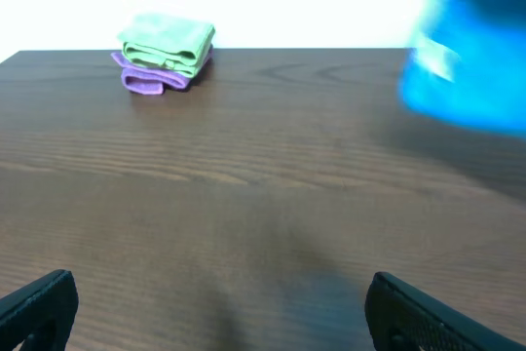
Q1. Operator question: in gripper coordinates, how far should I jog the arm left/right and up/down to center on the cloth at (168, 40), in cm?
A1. Left by 7.3 centimetres, then up by 4.8 centimetres.

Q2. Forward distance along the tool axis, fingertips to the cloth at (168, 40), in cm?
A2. About 42.4 centimetres.

